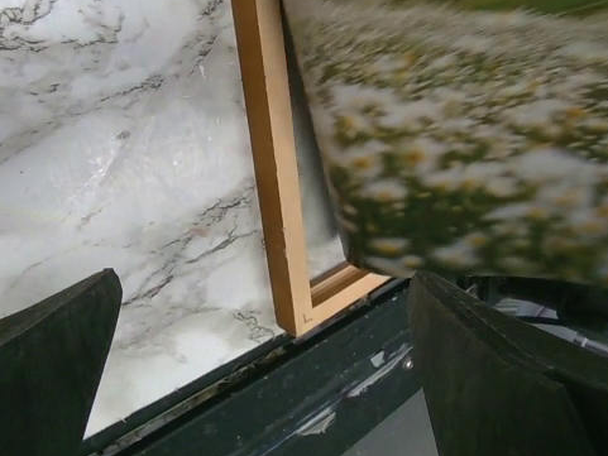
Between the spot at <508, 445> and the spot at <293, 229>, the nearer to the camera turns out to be the spot at <508, 445>.
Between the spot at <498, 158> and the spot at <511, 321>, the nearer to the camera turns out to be the spot at <511, 321>.
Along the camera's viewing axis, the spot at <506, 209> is 25.0 centimeters out.
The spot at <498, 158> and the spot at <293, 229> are 11.6 centimeters apart.
